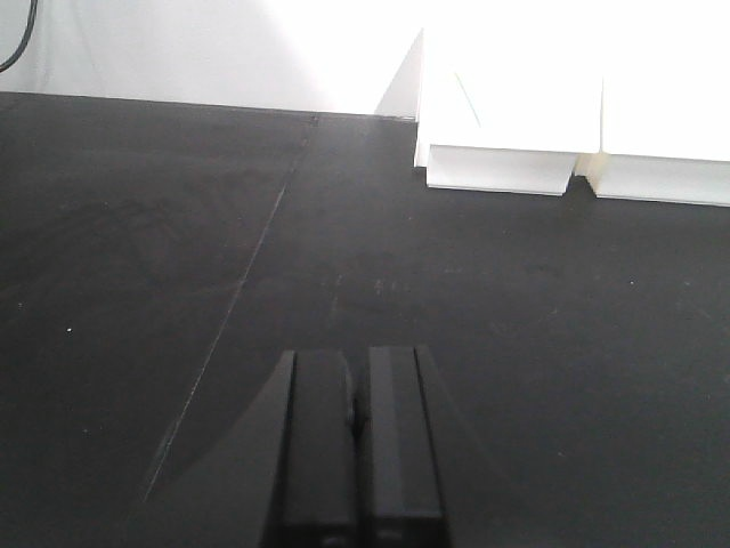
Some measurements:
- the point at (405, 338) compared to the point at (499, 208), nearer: point at (405, 338)
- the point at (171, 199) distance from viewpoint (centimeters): 51
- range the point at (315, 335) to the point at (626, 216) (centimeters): 31
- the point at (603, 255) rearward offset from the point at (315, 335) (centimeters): 9
